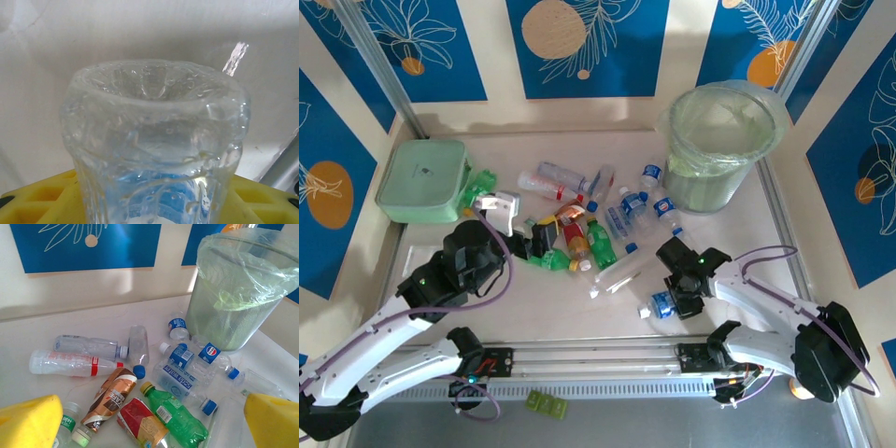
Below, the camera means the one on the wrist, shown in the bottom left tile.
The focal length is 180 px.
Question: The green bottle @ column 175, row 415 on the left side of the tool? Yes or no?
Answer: no

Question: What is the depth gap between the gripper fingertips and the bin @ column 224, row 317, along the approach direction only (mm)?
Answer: ~386 mm

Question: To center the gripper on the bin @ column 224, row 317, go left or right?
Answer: right

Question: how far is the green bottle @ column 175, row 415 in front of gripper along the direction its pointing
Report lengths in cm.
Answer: ~18.0 cm

